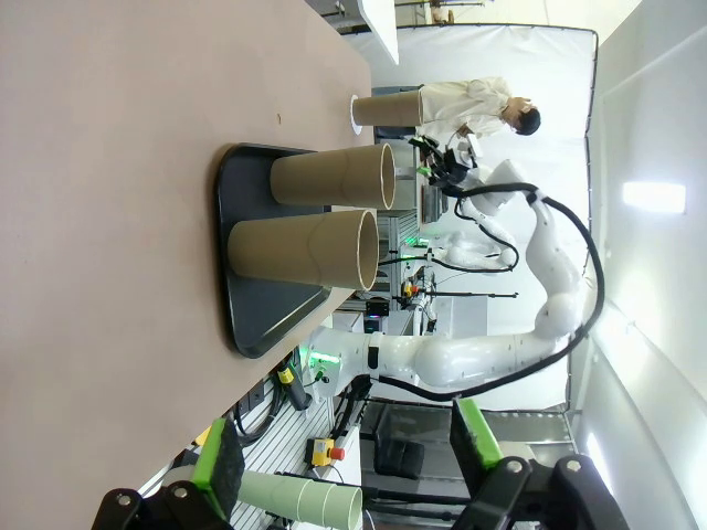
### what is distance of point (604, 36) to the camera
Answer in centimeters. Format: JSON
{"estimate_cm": 283}

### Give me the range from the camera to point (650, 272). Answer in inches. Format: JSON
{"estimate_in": 95}

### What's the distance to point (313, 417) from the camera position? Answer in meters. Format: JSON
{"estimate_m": 1.09}

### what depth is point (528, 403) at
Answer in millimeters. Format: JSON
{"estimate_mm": 3405}

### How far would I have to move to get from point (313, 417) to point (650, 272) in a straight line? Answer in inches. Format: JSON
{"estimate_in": 109}

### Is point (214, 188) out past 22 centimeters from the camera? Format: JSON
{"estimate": true}

